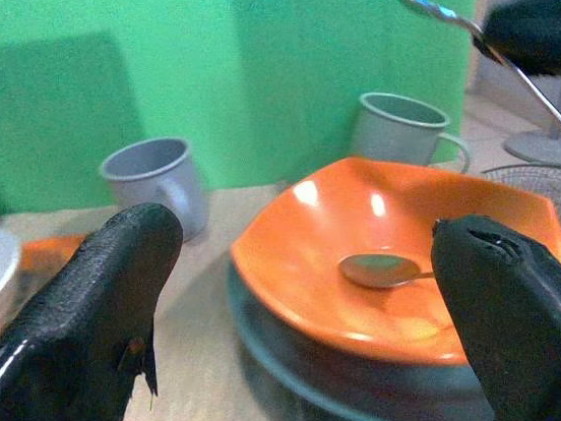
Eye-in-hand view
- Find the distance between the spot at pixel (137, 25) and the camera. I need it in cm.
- 36.9 cm
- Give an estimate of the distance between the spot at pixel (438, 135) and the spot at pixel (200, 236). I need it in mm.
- 233 mm
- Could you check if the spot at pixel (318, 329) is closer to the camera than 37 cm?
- Yes
